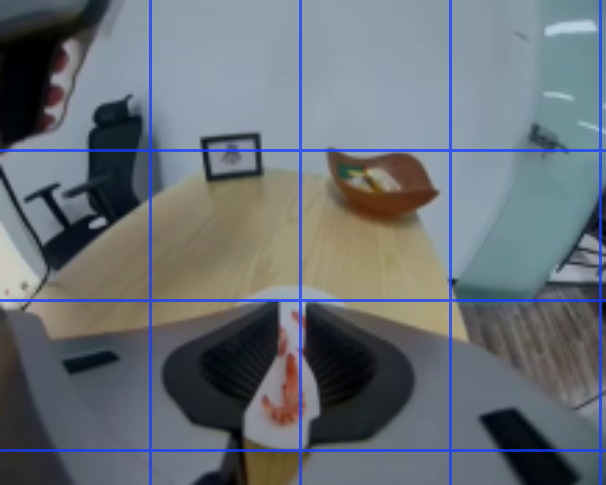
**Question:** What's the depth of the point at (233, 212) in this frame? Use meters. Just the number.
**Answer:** 0.345

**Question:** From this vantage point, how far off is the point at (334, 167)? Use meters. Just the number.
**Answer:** 0.362

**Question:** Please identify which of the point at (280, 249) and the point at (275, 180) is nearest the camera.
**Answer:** point at (280, 249)

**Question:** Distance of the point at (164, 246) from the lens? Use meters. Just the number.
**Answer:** 0.264

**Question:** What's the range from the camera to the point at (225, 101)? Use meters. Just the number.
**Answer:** 0.676

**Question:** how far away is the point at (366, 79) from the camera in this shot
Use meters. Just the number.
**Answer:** 0.517

